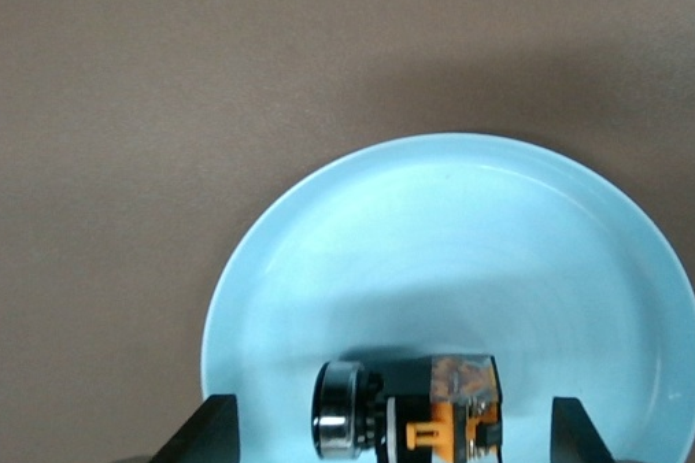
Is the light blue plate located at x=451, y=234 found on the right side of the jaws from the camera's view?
Yes

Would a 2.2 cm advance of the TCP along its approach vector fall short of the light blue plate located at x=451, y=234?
Yes

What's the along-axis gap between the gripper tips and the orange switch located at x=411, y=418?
Approximately 17 mm.

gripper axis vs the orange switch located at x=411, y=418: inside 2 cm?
Yes

